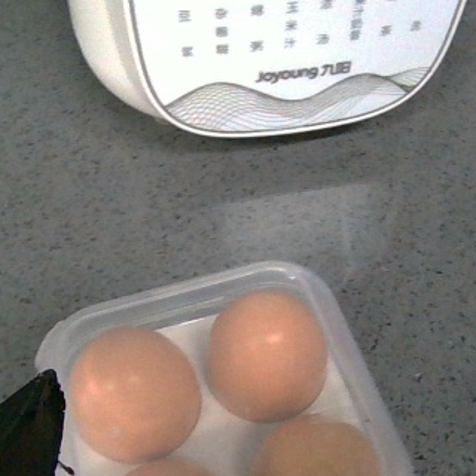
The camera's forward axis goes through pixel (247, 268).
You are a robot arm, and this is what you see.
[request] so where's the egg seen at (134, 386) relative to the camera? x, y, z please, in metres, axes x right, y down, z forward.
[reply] (-0.033, 0.034, 0.173)
